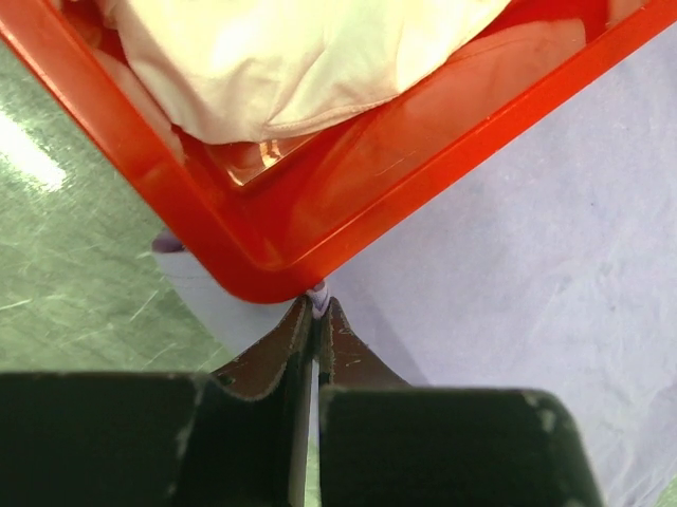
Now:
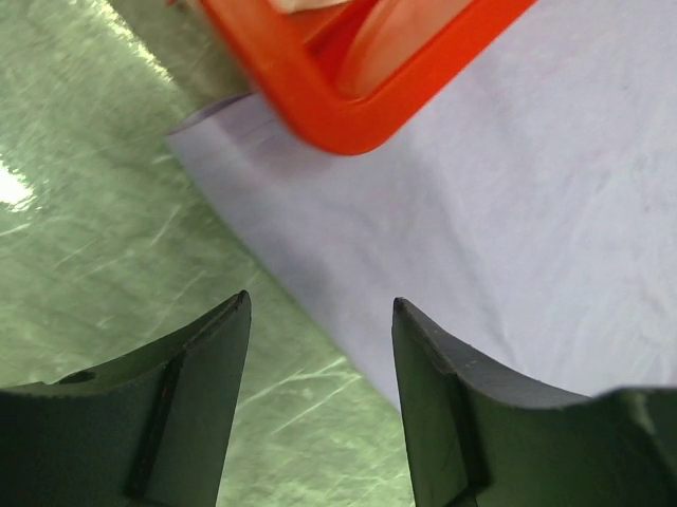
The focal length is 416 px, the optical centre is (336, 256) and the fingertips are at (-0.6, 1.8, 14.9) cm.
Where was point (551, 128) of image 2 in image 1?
[514, 237]
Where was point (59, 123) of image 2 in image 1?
[62, 225]
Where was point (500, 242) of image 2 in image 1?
[457, 333]
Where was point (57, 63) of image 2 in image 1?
[65, 181]
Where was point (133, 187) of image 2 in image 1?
[118, 275]
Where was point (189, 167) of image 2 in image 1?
[164, 269]
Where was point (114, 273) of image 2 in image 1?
[95, 341]
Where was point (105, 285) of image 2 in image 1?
[85, 351]
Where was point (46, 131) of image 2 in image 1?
[50, 231]
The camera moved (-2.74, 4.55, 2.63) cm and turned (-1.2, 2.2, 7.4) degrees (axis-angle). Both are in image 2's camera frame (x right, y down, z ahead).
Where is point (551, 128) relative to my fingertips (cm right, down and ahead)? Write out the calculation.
In image 1: (514, 237)
Lens distortion: small
Without the rotation = (514, 237) rotated by (1.2, -2.2, -7.4) degrees = (491, 207)
Disparity in y = 207 - 128 = 79 px
Pixels from centre = 207 - 256 = -49 px
Depth = (focal length · move down - pixels from centre · move ahead) / disparity = (416 · 4.55 - (-49) · 2.63) / 79 = (1892.8 - (-128.87)) / 79 = 2021.67 / 79 = 25.6 cm
Right of the camera ≈ 13.4 cm
Down from the camera ≈ -8.0 cm
Offset = (right, down, depth) - fingertips = (13.4, -8.0, 25.6) - (-0.6, 1.8, 14.9) = (14.0, -9.8, 10.7) cm
If I closed now, would that point be between the fingertips? no
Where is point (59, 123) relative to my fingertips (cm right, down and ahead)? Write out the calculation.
In image 1: (62, 225)
Lens distortion: small
Without the rotation = (62, 225) rotated by (1.2, -2.2, -7.4) degrees = (36, 253)
Disparity in y = 253 - 123 = 130 px
Pixels from centre = 253 - 256 = -3 px
Depth = (focal length · move down - pixels from centre · move ahead) / disparity = (416 · 4.55 - (-3) · 2.63) / 130 = (1892.8 - (-7.89)) / 130 = 1900.69 / 130 = 14.6 cm
Right of the camera ≈ -9.9 cm
Down from the camera ≈ -4.8 cm
Offset = (right, down, depth) - fingertips = (-9.9, -4.8, 14.6) - (-0.6, 1.8, 14.9) = (-9.3, -6.6, -0.3) cm
If I closed now, would that point be between the fingertips? no
